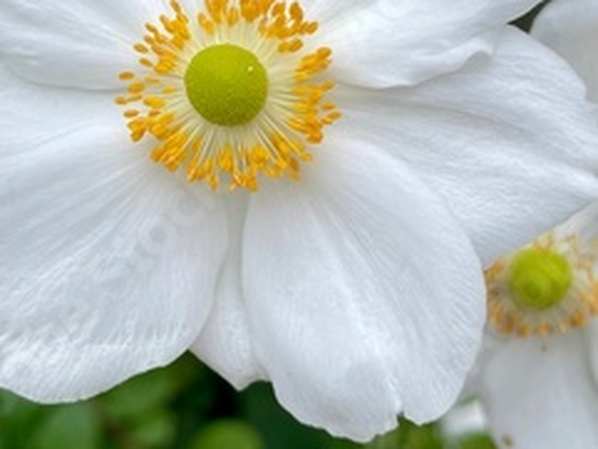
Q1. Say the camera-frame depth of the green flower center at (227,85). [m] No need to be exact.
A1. 0.26 m

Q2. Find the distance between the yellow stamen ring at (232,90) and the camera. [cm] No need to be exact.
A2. 26 cm

